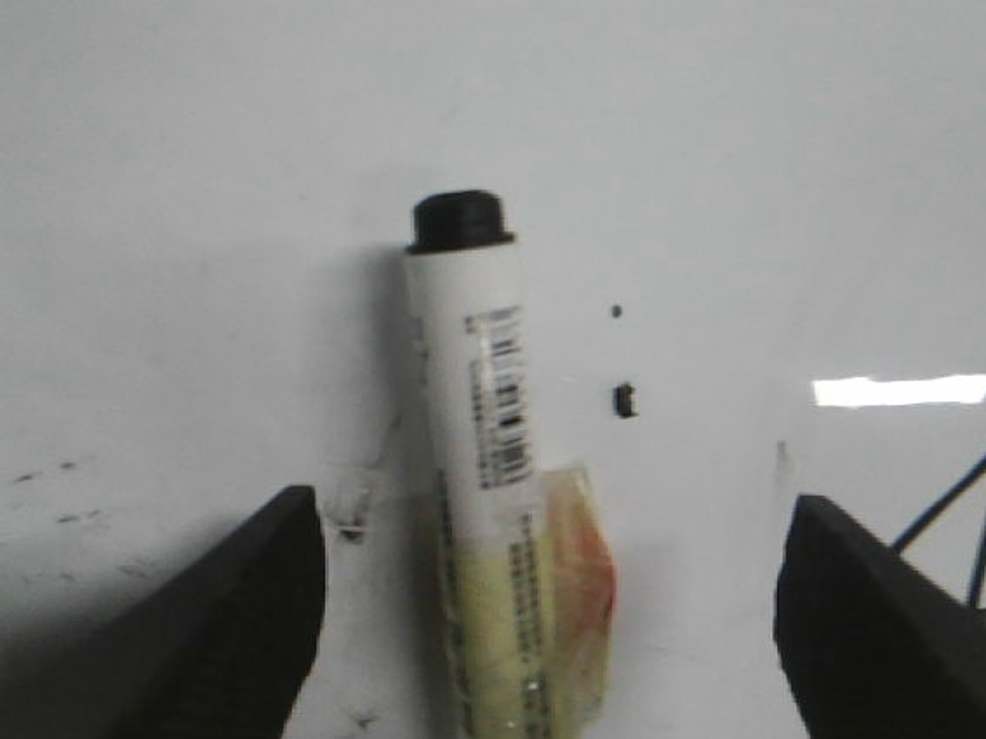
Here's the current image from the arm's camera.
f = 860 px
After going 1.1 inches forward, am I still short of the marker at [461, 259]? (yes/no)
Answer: No
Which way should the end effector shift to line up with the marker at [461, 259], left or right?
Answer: Left, as far as I can tell.
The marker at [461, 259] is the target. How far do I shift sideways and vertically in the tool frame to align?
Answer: It's 0.5 inches left and 1.4 inches up in the gripper's frame.
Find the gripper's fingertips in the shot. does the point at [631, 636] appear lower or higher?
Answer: The point at [631, 636] is lower in the shot.
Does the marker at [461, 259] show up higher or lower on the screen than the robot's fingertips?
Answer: The marker at [461, 259] is higher in the photo.
